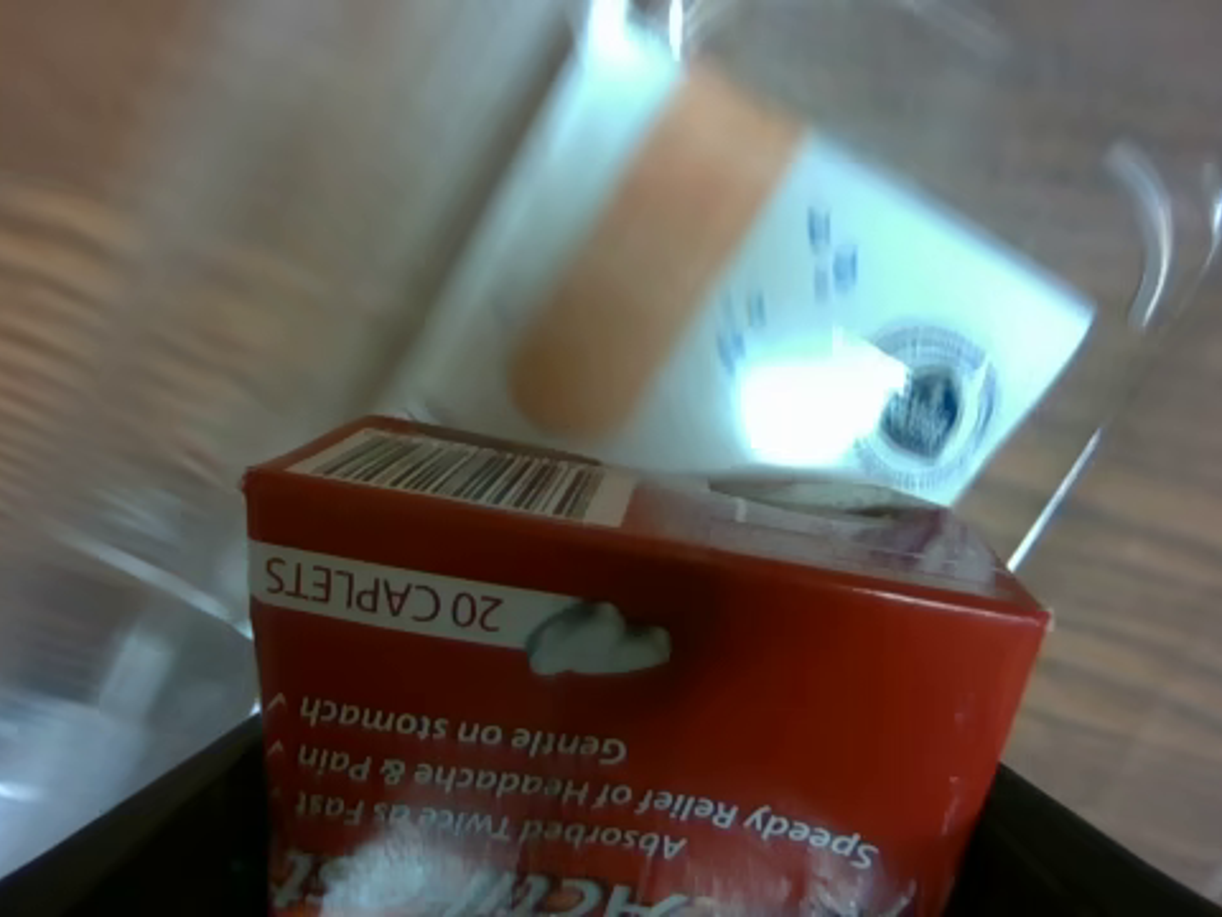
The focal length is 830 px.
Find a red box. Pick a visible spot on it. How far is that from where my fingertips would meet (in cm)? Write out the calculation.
Where the fingertips would meet: at (579, 758), depth: about 9.5 cm
Red box: at (642, 691), depth: about 6.2 cm
Ahead = object depth - fingertip depth = 6.2 - 9.5 = -3.3 cm
Right of the fingertips: about 0.5 cm
Down from the fingertips: about -1.7 cm
Straight-line distance = sqrt(ahead^2 + right^2 + down^2) = sqrt((-3.3)^2 + 0.5^2 + (-1.7)^2) = 3.7 cm
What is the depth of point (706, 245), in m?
0.152
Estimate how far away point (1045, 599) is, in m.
0.163
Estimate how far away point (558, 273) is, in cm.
15.6
